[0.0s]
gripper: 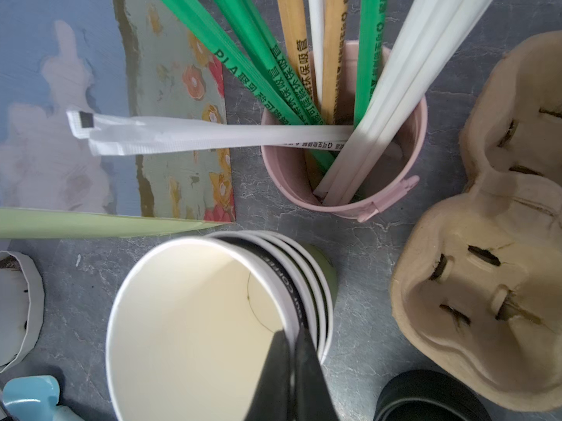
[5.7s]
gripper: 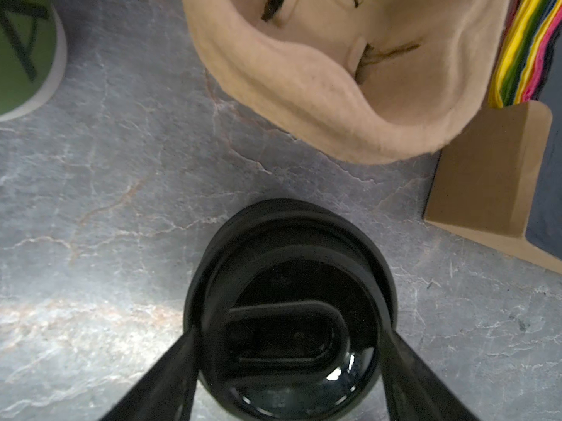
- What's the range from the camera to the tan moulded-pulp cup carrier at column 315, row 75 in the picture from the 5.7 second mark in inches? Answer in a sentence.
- It's 2.7 inches away.
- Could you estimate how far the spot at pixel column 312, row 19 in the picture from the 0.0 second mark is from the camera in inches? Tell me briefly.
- Estimated at 5.2 inches.
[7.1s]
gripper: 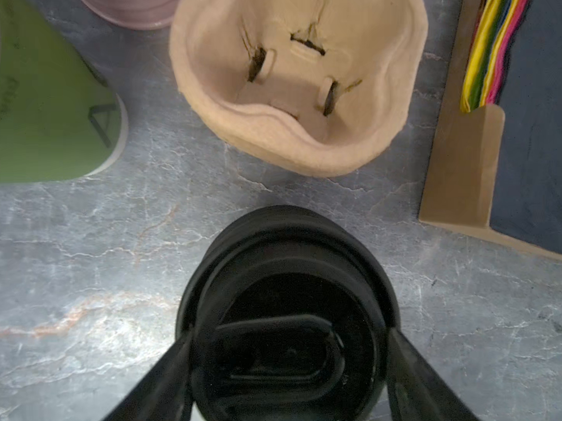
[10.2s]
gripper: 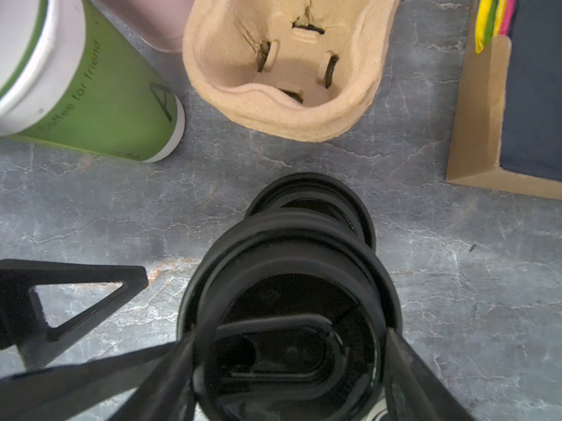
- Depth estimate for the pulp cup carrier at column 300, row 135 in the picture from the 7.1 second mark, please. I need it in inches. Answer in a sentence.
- It's roughly 4.3 inches from the lens.
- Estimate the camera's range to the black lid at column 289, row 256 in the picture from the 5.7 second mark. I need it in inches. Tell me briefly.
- Somewhere near 3.5 inches.
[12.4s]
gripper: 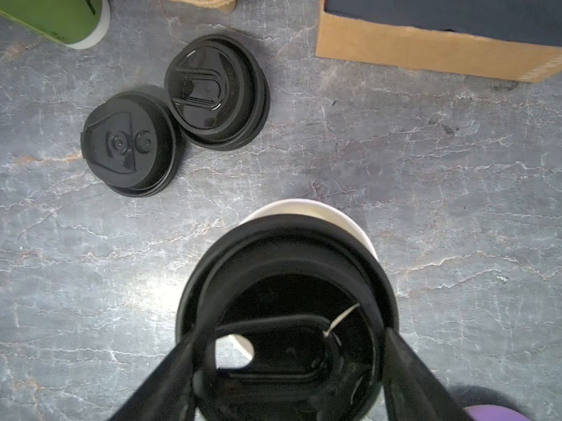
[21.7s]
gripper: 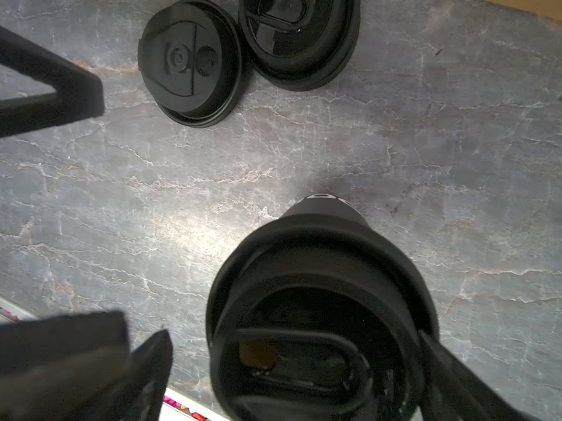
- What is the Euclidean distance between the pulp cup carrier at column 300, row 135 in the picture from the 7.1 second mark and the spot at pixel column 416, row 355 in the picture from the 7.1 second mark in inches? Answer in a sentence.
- They're about 3.2 inches apart.
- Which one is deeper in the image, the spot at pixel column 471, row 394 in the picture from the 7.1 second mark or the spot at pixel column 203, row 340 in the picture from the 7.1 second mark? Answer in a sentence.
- The spot at pixel column 471, row 394 in the picture from the 7.1 second mark is further away.
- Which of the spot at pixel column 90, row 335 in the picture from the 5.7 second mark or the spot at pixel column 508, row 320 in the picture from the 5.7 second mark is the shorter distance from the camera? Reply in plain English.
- the spot at pixel column 90, row 335 in the picture from the 5.7 second mark
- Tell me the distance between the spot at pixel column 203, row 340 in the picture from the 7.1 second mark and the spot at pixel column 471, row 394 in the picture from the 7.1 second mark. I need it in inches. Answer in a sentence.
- They're about 8.5 inches apart.
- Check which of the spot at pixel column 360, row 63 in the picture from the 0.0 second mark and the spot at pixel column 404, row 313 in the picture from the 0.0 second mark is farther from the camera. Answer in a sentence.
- I'd go with the spot at pixel column 404, row 313 in the picture from the 0.0 second mark.
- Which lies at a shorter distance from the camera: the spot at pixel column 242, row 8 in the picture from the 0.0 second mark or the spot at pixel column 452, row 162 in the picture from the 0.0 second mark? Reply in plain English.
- The spot at pixel column 242, row 8 in the picture from the 0.0 second mark, by the look of it.
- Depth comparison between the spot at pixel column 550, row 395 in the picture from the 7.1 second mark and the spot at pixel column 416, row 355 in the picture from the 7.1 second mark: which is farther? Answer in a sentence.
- I'd go with the spot at pixel column 550, row 395 in the picture from the 7.1 second mark.
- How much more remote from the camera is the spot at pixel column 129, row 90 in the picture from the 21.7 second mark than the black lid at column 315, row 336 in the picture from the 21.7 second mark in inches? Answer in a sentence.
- It's 5.8 inches farther away.
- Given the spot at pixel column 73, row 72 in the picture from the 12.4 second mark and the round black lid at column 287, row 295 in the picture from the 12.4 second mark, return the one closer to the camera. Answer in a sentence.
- The round black lid at column 287, row 295 in the picture from the 12.4 second mark sits closer.
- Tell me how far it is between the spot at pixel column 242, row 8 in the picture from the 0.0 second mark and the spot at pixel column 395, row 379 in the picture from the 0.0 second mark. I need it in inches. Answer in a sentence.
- I'd say 10.8 inches.
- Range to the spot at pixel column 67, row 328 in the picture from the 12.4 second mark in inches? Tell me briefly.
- Roughly 10.6 inches.
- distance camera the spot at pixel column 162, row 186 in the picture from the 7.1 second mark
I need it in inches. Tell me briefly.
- 6.7 inches.
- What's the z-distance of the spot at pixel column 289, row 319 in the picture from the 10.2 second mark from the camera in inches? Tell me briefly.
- About 3.6 inches from the camera.
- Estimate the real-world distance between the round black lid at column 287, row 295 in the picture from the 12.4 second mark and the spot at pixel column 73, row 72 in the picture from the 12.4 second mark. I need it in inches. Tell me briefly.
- Close to 11.9 inches.
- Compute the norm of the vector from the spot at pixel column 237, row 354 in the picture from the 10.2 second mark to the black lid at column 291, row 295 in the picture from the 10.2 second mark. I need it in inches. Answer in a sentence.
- My estimate is 1.1 inches.
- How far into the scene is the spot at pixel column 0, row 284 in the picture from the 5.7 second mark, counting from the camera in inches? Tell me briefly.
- Somewhere near 4.5 inches.
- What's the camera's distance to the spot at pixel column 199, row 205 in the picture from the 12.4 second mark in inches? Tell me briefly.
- Maybe 10.0 inches.
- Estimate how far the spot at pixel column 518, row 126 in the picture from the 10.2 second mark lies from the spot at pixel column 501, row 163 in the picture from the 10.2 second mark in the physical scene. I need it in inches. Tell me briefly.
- roughly 0.8 inches
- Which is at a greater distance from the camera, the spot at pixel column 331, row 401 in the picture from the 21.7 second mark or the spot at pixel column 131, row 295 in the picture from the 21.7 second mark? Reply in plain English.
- Farther: the spot at pixel column 131, row 295 in the picture from the 21.7 second mark
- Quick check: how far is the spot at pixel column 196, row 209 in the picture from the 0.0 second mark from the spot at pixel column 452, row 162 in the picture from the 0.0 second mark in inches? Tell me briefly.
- Close to 9.1 inches.
